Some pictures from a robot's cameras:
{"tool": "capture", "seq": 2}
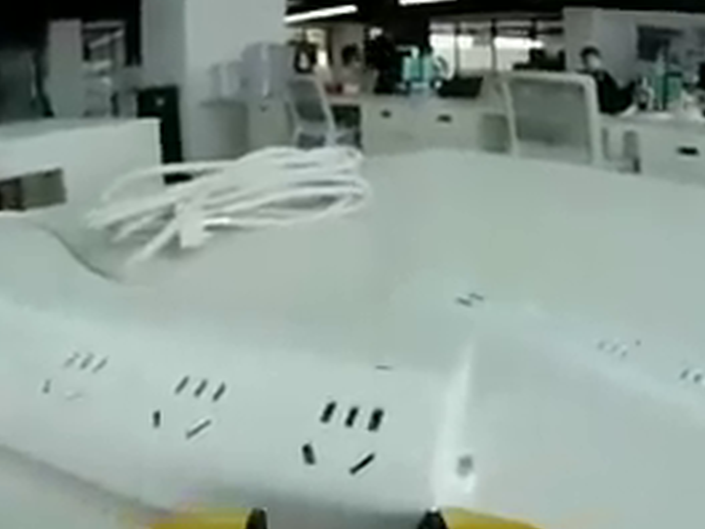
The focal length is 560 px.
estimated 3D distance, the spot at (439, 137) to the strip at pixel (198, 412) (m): 2.76
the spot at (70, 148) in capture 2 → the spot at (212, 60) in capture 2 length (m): 2.89
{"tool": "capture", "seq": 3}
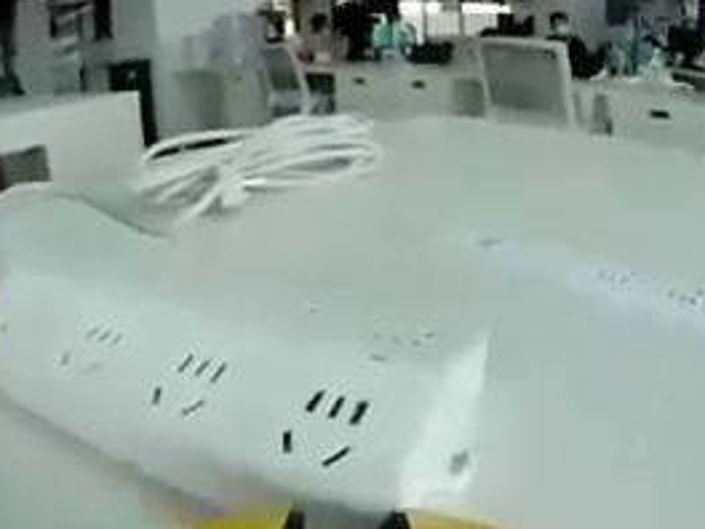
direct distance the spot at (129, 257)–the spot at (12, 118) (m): 1.89
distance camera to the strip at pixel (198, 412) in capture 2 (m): 0.15
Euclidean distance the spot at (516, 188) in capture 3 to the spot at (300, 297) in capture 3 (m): 0.28
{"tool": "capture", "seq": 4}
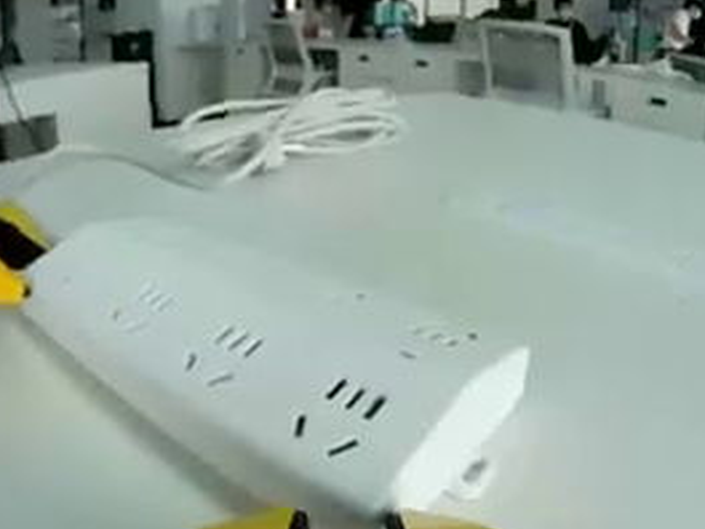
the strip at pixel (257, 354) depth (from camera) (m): 0.17
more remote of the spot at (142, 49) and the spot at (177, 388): spot at (142, 49)
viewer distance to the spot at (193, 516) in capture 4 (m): 0.15
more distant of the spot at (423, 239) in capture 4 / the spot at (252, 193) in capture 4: spot at (252, 193) in capture 4
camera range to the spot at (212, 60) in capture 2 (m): 4.50
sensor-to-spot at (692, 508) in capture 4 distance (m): 0.15
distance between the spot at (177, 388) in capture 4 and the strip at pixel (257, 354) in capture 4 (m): 0.03
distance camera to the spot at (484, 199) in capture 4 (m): 0.42
